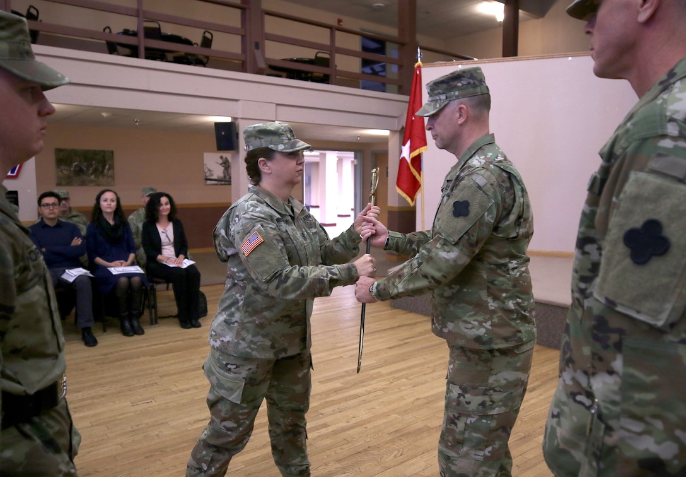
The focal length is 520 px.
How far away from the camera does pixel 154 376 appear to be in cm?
390

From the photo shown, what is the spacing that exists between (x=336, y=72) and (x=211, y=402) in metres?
7.29

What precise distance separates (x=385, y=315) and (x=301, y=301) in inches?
150

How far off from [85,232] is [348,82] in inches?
309

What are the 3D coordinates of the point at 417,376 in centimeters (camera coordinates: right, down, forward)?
(56, 103, 389)

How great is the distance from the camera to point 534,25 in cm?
1237

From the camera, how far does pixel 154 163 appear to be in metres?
9.97

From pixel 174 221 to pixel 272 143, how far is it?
3902 millimetres

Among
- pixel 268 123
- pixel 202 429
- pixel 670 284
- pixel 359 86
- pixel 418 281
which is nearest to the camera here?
pixel 670 284

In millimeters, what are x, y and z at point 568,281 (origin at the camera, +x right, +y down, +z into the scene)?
(2358, 452, 5438)

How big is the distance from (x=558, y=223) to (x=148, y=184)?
7333mm

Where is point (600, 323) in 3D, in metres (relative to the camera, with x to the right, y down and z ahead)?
(0.43, 0.14, 0.87)

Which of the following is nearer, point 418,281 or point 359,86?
point 418,281

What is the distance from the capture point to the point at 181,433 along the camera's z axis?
298cm

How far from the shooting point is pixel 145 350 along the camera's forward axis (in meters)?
4.54

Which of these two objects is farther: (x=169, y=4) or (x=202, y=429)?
(x=169, y=4)

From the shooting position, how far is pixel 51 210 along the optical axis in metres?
4.93

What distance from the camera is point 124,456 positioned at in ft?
8.90

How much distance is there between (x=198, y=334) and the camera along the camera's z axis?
16.5 ft

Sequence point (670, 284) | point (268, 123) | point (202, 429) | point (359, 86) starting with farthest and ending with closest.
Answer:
point (359, 86)
point (202, 429)
point (268, 123)
point (670, 284)

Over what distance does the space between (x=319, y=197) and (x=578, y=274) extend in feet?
57.8

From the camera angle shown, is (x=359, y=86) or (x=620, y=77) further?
(x=359, y=86)

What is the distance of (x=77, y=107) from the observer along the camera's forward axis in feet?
21.8
